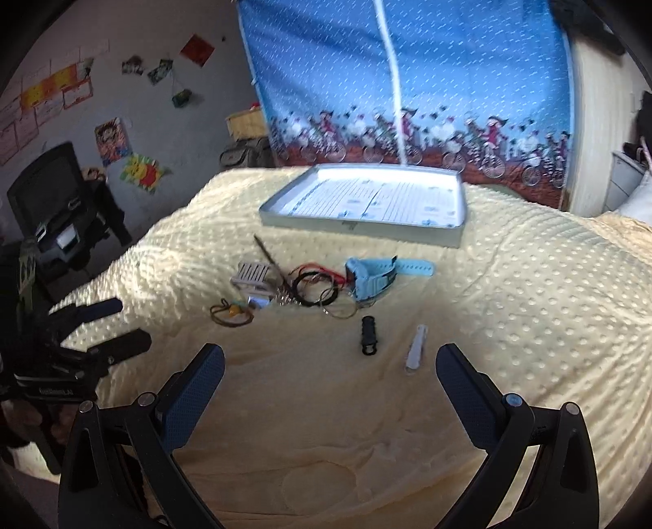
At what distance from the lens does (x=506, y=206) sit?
14.75 inches

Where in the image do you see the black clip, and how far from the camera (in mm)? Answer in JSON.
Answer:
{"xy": [368, 336], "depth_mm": 236}

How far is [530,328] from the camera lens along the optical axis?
0.199m

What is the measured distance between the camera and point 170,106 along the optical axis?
156.9 centimetres

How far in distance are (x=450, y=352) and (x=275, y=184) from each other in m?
0.581

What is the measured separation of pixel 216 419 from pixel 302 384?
8.3 cm

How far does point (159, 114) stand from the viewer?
150.8 cm

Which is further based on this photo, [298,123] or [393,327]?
[298,123]

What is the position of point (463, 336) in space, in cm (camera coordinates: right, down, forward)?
(13.6, 6.1, 21.8)

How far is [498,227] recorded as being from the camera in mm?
335

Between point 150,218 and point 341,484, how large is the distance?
2.373 metres

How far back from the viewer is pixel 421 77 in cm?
69.9

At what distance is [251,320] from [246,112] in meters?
1.693

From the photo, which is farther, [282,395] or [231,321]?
[231,321]

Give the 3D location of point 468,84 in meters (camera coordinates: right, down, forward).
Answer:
(0.526, -0.712, 0.620)

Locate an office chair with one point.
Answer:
[61,203]

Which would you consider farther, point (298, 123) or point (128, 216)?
point (128, 216)

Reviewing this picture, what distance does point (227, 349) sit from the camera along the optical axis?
230 mm

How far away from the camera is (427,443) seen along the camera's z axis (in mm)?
144
